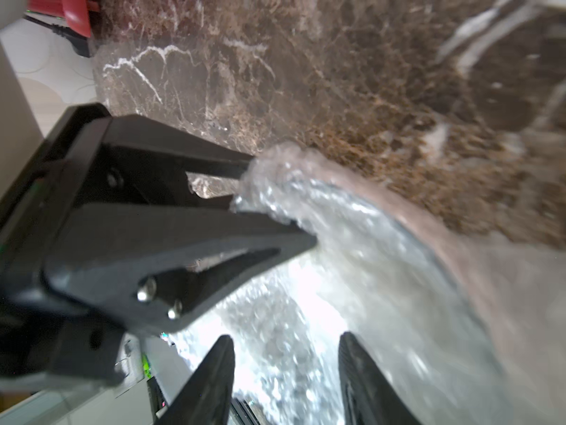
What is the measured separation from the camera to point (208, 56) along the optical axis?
0.633 ft

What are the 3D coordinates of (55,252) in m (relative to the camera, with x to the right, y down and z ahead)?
(-0.061, 0.010, 0.064)

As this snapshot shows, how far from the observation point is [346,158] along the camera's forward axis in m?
0.13

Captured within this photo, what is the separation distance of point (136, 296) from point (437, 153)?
0.12 metres

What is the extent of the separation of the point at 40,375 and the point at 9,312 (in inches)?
0.74

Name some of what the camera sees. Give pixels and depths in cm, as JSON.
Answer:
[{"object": "dark marble tabletop", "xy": [351, 73], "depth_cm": 11.7}]

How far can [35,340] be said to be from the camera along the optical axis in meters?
0.07

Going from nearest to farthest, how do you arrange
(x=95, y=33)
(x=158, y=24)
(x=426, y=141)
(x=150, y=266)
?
(x=150, y=266) < (x=426, y=141) < (x=158, y=24) < (x=95, y=33)

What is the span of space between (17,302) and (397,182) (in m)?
0.14

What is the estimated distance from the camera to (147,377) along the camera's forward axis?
30.71 inches

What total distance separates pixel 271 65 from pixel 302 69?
2.6 centimetres

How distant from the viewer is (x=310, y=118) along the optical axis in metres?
0.14

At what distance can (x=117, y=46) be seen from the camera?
32.8 cm

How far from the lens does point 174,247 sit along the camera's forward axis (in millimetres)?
72

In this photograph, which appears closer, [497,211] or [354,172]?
[497,211]

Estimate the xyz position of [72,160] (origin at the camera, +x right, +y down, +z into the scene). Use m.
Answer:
(-0.076, -0.017, 0.086)

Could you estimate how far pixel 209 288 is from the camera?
0.340 ft

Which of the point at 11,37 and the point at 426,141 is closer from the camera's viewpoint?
the point at 426,141
